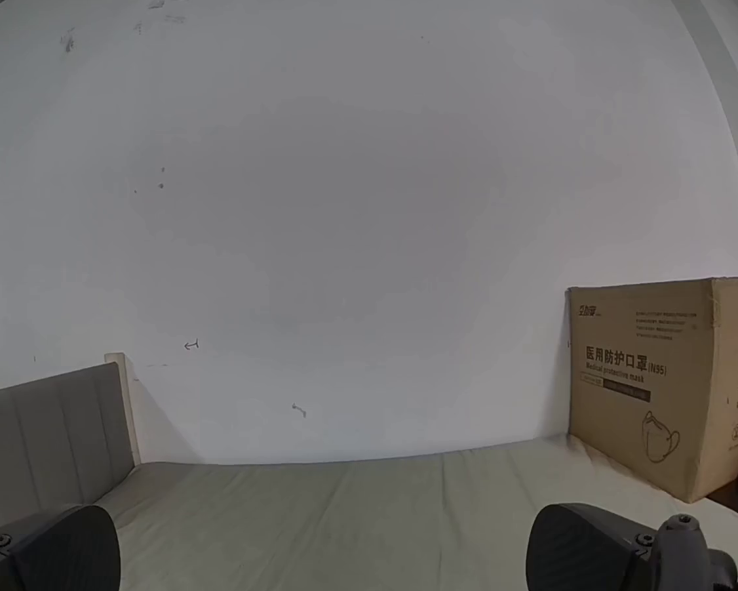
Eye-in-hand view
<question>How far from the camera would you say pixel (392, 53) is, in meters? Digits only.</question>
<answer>1.160</answer>
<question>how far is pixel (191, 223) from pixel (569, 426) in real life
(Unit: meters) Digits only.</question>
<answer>1.453</answer>
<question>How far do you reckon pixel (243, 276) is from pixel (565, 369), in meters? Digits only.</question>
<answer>1.106</answer>
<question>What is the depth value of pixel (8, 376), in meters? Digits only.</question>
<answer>0.987</answer>
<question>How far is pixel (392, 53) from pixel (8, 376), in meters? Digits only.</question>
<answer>1.947</answer>
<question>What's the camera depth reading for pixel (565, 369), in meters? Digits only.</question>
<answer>1.156</answer>
